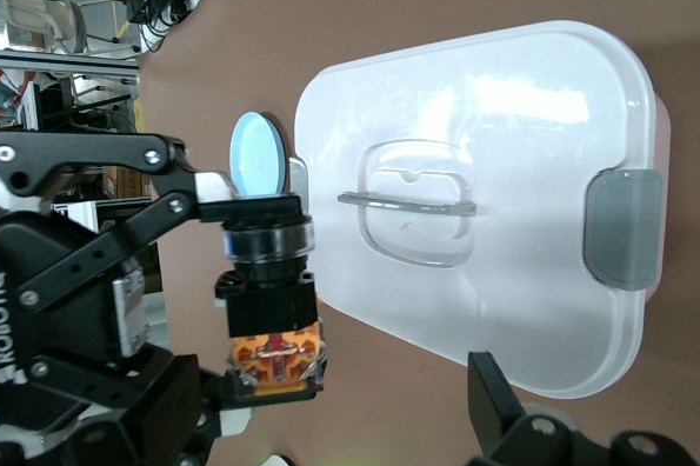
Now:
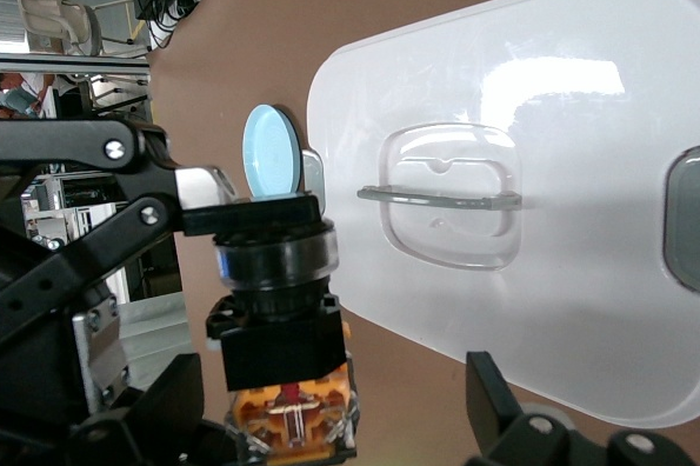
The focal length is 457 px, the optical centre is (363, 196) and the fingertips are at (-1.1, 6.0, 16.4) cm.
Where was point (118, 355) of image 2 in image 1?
[141, 315]
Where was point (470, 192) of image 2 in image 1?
[434, 199]
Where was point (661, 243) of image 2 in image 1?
[582, 244]
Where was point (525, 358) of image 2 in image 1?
[476, 343]
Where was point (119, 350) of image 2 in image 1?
[142, 311]
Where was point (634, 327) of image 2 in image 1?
[560, 314]
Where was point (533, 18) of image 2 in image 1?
[488, 57]
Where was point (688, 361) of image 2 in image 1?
[599, 342]
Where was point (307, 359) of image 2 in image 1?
[288, 315]
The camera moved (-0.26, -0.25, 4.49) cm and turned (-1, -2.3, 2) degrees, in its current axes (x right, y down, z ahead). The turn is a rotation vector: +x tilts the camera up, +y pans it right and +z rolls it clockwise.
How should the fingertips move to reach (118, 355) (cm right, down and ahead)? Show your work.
Same point in image 1: (141, 315)
Lens distortion: small
With the camera's turn undone = (141, 315) rotated by (1, 2.3, -2) degrees = (168, 312)
Disparity in x = 168 - 118 = 50 px
Pixels from centre = 168 - 363 = -195 px
Depth = (focal length × move right - pixels from centre × move ahead) / disparity = (457 × (-0.26) - (-195) × 4.49) / 50 = (-118.82 - (-875.55)) / 50 = 756.73 / 50 = 15.1 cm
Right of the camera ≈ -8.2 cm
Down from the camera ≈ 5.4 cm
From the fingertips = (right, down, depth) - fingertips = (-8.2, 5.4, 15.1) - (-1.1, 6.0, 16.4) = (-7.1, -0.6, -1.3) cm
Between the fingers? no
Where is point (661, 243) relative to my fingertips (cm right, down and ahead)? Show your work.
Same point in image 1: (582, 244)
Lens distortion: small
With the camera's turn undone = (582, 244) rotated by (1, 2.3, -2) degrees = (606, 229)
Disparity in x = 606 - 661 = -55 px
Pixels from centre = 606 - 363 = 243 px
Depth = (focal length × move right - pixels from centre × move ahead) / disparity = (457 × (-0.26) - 243 × 4.49) / (-55) = (-118.82 - 1091.07) / (-55) = -1209.89 / (-55) = 22.0 cm
Right of the camera ≈ 14.5 cm
Down from the camera ≈ 2.3 cm
From the fingertips = (right, down, depth) - fingertips = (14.5, 2.3, 22.0) - (-1.1, 6.0, 16.4) = (15.6, -3.7, 5.6) cm
Between the fingers? no
